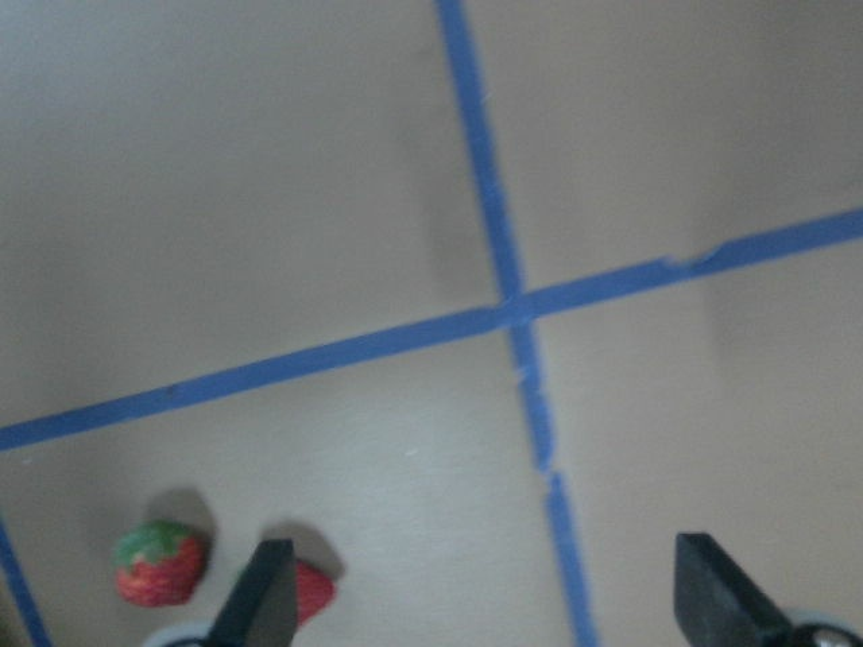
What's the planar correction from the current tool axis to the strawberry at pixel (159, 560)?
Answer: Left: 11.7 centimeters; down: 4.0 centimeters.
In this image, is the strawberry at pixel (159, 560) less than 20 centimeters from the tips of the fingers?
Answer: Yes.
